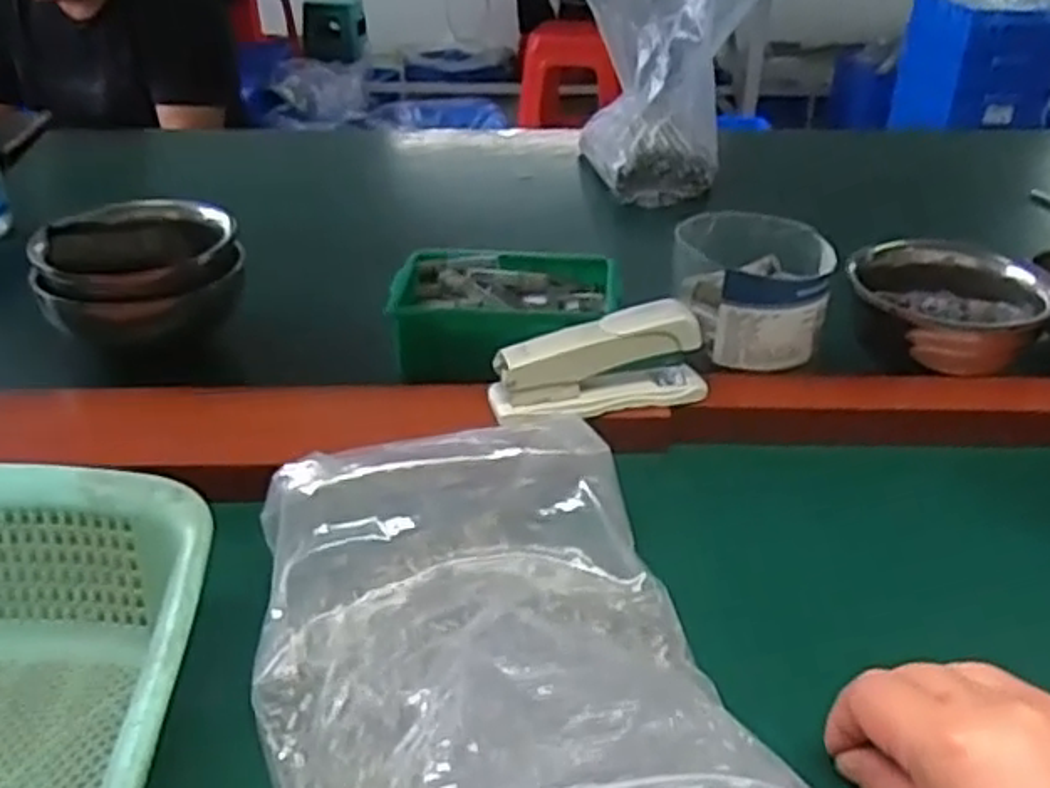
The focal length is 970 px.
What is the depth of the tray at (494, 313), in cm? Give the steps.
Endpoints: (386, 305), (617, 305)
Real span ≈ 15.3 cm
Apparent span = 617 - 386 = 231 px
Depth = focal length × real span / apparent span = 970 × 15.3 / 231 = 64.2 cm
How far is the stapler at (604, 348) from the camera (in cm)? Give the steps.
Endpoints: (495, 373), (702, 345)
Real span ≈ 11.7 cm
Apparent span = √((702 - 495)² + (373 - 345)²) = 209 px
Depth = focal length × real span / apparent span = 970 × 11.7 / 209 = 54.3 cm
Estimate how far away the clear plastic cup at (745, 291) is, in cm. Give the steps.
Endpoints: (672, 268), (837, 268)
Real span ≈ 10.6 cm
Apparent span = 837 - 672 = 165 px
Depth = focal length × real span / apparent span = 970 × 10.6 / 165 = 62.3 cm
